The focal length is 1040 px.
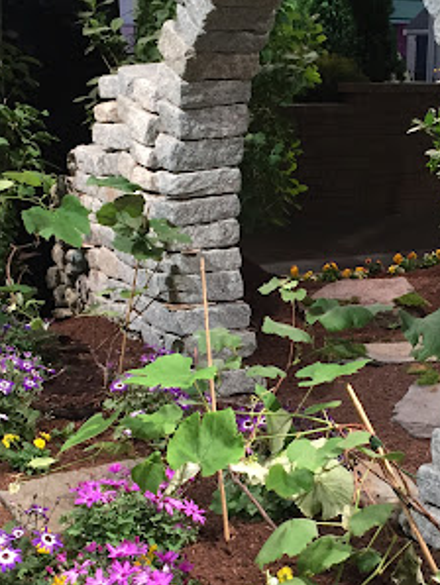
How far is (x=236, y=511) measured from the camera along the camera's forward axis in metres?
3.42

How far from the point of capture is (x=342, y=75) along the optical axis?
8115 millimetres

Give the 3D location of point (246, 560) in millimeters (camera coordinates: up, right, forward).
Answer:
(-811, 79, 3093)

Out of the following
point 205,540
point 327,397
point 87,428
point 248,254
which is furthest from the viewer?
point 248,254

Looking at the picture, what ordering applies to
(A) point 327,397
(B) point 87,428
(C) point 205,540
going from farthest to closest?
(A) point 327,397
(C) point 205,540
(B) point 87,428

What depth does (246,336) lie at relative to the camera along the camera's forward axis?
5.50 metres

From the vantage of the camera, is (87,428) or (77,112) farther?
(77,112)

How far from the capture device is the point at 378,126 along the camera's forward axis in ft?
26.4

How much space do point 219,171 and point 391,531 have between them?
274cm

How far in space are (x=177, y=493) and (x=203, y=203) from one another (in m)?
2.18

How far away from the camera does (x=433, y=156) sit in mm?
6514

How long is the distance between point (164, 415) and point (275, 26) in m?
4.34

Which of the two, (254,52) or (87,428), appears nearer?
(87,428)

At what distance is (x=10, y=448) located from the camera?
3.97 metres

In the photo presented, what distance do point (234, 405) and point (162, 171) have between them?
1274mm

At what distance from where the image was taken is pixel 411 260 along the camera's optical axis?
24.5ft

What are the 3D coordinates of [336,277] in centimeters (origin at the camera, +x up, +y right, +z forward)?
(10, 81, 722)

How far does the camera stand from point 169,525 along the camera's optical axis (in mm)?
3098

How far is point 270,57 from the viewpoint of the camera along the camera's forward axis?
252 inches

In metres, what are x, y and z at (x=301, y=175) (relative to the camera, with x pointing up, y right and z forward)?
(0.85, 0.60, 7.72)

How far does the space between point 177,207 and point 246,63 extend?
30.1 inches

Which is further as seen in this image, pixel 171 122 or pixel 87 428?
pixel 171 122

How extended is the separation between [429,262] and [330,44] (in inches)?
90.4
